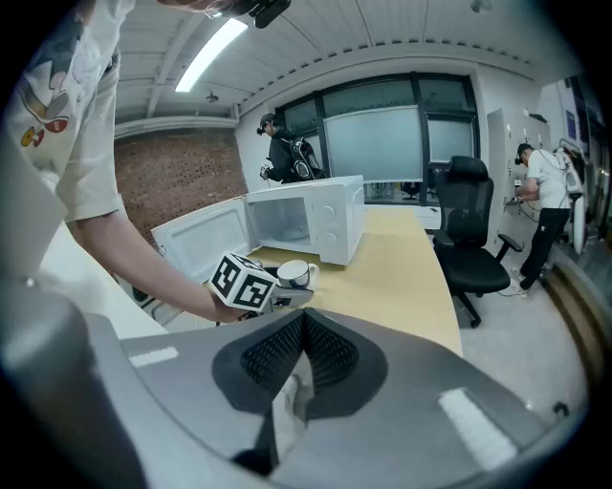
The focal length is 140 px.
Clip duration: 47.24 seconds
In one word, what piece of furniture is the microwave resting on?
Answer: Table
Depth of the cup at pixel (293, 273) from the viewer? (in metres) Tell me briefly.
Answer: Roughly 0.32 meters.
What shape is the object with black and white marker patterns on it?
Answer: It is shaped like a cube.
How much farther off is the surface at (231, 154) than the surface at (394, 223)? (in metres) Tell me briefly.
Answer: I'd say 2.08 meters.
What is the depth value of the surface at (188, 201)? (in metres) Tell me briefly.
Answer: 2.27 meters, roughly.
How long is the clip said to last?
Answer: The clip is said to last 47.24 seconds.
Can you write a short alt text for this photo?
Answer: A fisheye view of a room where someone reaches across a table near an open white microwave while two other people stand in the background.
